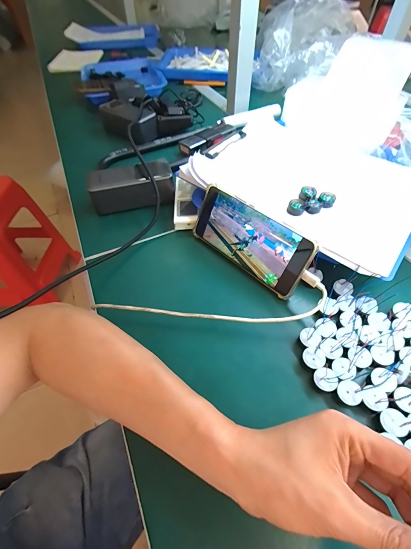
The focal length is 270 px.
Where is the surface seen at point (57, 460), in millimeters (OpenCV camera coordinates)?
(-240, 301, 443)

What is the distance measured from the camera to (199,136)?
539mm

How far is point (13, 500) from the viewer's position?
0.373m

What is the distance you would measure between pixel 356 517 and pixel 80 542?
1.348 ft

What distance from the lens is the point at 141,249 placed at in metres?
0.394

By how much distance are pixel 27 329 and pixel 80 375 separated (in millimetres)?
71

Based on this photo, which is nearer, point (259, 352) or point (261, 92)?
point (259, 352)

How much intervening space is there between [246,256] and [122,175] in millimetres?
229

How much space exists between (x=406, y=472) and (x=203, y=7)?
5.220ft

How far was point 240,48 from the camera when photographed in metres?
0.547

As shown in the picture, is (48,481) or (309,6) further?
(309,6)

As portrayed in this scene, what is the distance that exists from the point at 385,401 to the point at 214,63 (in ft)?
2.935

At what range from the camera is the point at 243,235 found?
350 millimetres

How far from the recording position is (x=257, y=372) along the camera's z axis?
28.7 centimetres

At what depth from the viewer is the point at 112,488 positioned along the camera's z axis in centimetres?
42.6

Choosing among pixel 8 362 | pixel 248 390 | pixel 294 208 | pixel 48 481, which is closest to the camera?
pixel 8 362

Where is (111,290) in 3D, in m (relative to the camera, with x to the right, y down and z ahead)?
(-0.126, 0.021, 0.363)

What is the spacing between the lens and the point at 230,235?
0.361 meters

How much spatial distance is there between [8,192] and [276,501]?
0.992m

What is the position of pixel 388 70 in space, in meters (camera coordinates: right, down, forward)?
(0.286, -0.318, 0.427)

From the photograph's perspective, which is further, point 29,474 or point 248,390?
point 29,474

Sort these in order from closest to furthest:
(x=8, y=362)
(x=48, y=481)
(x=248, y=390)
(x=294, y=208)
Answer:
(x=8, y=362)
(x=248, y=390)
(x=294, y=208)
(x=48, y=481)

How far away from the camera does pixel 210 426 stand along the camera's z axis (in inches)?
7.58
